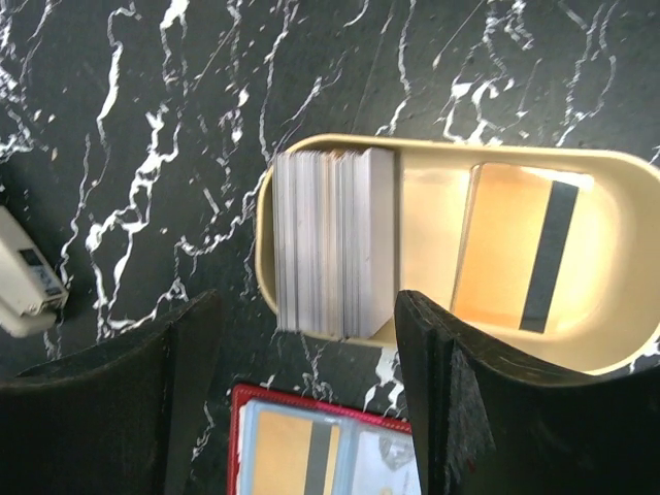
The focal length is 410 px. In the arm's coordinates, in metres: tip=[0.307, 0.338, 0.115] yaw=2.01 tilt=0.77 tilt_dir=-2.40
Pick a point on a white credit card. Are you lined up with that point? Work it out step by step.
White credit card: pixel (386, 466)
Going straight down, the gripper lands at: (334, 276)
Gap right in the image ≈ 0.021 m
Gap up in the image ≈ -0.131 m
Image right, in the arm's axes = (cos(yaw), sin(yaw)) = (cos(2.01), sin(2.01)) = (-0.425, 0.905)
Image up, in the arm's axes = (-sin(yaw), cos(yaw)) = (-0.905, -0.425)
Move = gap right × image right + gap up × image up = 0.021 × (-0.425, 0.905) + (-0.131) × (-0.905, -0.425) = (0.110, 0.075) m
Target = tip + move = (0.307, 0.338) + (0.110, 0.075) = (0.417, 0.413) m
Length of the move = √(0.110² + 0.075²) = 0.133 m
Lined up (within 0.02 m)? 0.133 ≥ 0.02, so no
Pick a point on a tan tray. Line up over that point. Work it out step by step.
Tan tray: pixel (603, 319)
Going straight down, the gripper lands at: (334, 276)
Gap right in the image ≈ 0.130 m
Gap up in the image ≈ -0.026 m
Image right, in the arm's axes = (cos(yaw), sin(yaw)) = (cos(2.01), sin(2.01)) = (-0.425, 0.905)
Image up, in the arm's axes = (-sin(yaw), cos(yaw)) = (-0.905, -0.425)
Move = gap right × image right + gap up × image up = 0.130 × (-0.425, 0.905) + (-0.026) × (-0.905, -0.425) = (-0.032, 0.129) m
Target = tip + move = (0.307, 0.338) + (-0.032, 0.129) = (0.275, 0.467) m
Length of the move = √((-0.032)² + 0.129²) = 0.133 m
Lined up before moving (within 0.02 m)? 0.133 ≥ 0.02, so no
